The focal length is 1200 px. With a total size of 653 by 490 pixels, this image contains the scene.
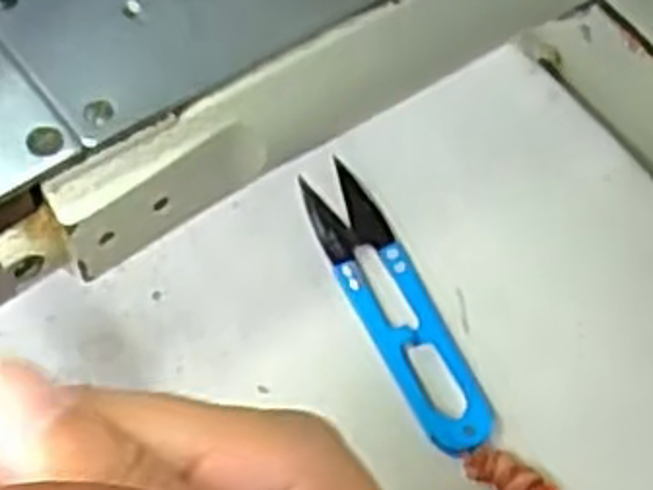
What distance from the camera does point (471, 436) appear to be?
324 millimetres

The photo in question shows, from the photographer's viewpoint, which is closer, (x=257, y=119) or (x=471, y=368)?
(x=257, y=119)

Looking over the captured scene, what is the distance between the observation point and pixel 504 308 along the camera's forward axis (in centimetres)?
35.4

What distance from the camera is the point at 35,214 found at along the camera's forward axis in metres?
0.229

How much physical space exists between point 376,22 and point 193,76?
39mm

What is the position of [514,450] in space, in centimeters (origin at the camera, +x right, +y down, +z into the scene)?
(5.3, 5.8, 33.4)

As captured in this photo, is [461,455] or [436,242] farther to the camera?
[436,242]

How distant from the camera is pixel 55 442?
0.640ft

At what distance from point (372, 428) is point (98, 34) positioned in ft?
0.486

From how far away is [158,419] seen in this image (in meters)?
0.219

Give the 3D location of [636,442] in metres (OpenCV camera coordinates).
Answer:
(0.088, 0.056, 0.334)

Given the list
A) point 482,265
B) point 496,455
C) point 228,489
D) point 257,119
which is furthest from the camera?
point 482,265

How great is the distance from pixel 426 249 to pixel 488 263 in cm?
1.9

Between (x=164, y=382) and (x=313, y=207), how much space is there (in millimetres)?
71

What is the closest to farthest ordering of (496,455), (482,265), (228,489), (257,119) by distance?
1. (228,489)
2. (257,119)
3. (496,455)
4. (482,265)

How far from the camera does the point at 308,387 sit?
0.342 metres

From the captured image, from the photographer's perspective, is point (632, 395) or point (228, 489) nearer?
point (228, 489)

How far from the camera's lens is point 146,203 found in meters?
0.239

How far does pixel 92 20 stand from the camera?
23.5cm

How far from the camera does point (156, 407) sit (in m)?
0.221

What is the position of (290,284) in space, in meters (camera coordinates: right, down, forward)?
(-0.011, 0.012, 0.359)

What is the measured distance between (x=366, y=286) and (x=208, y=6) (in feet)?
0.447

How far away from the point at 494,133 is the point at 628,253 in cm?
5.8
